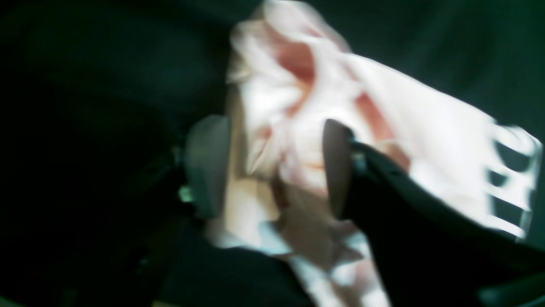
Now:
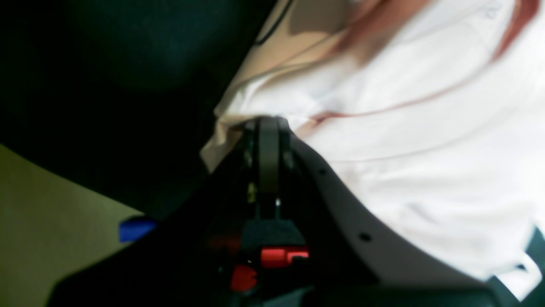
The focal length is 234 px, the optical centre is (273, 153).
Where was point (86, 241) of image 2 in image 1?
out of view
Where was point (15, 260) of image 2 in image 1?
out of view
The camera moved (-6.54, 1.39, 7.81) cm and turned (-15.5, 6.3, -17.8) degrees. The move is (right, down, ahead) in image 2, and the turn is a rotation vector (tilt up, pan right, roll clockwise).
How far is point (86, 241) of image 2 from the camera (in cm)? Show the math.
Match in image 1: out of view, so can't triangulate
Depth by eye ≈ 14.2 cm
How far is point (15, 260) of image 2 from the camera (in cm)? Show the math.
Match in image 1: out of view, so can't triangulate
Depth by eye ≈ 14.0 cm
